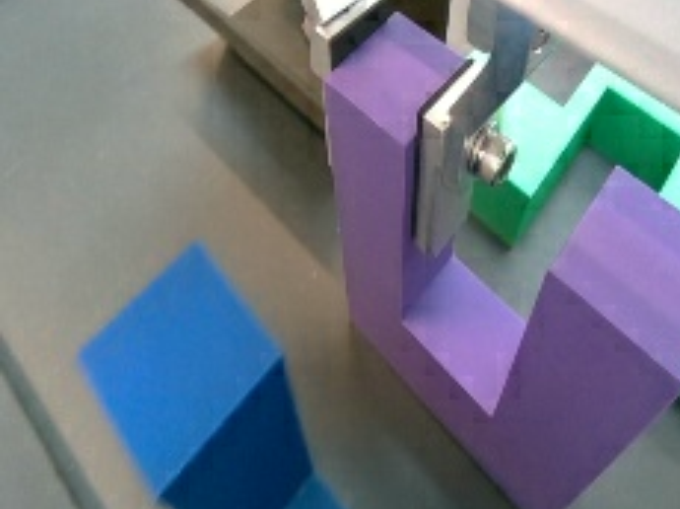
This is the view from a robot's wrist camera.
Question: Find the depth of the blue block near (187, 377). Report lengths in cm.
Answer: 9.0

